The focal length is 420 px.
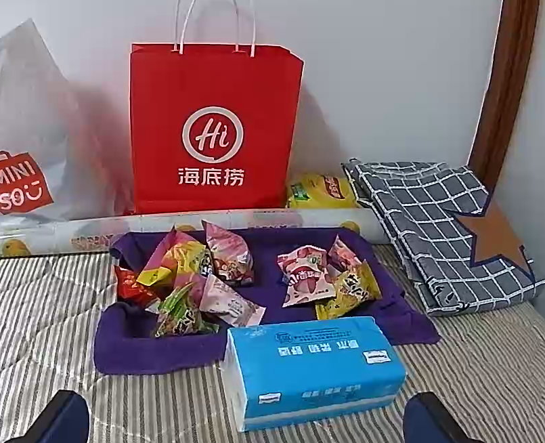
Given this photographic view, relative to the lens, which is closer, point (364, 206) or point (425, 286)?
point (425, 286)

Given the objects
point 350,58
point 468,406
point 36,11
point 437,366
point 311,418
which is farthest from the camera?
point 350,58

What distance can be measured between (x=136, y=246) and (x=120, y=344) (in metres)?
0.183

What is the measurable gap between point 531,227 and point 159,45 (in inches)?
29.33

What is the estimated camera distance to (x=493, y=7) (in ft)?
2.209

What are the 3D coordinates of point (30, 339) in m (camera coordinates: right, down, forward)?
(-0.274, 0.127, 0.399)

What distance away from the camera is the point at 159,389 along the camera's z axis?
371 mm

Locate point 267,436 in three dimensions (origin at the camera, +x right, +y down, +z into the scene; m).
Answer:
(-0.003, 0.193, 0.340)

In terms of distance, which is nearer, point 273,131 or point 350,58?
point 273,131

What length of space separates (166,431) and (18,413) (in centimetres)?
15.0

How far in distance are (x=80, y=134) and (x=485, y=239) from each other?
64.8cm

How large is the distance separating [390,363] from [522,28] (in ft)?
2.369

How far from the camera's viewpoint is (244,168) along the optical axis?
0.607 metres

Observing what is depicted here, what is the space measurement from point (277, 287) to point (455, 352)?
0.244 m

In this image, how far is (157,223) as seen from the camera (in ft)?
1.826

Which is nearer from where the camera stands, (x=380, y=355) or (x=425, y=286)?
(x=380, y=355)

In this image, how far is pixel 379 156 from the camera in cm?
79.1

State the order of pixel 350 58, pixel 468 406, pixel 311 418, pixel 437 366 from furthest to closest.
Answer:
pixel 350 58 → pixel 437 366 → pixel 468 406 → pixel 311 418

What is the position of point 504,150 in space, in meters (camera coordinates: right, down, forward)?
(0.490, -0.165, 0.780)

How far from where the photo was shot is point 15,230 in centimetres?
50.4

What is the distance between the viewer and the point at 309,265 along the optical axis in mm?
495

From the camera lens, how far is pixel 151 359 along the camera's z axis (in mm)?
378

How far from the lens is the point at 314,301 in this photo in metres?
0.500
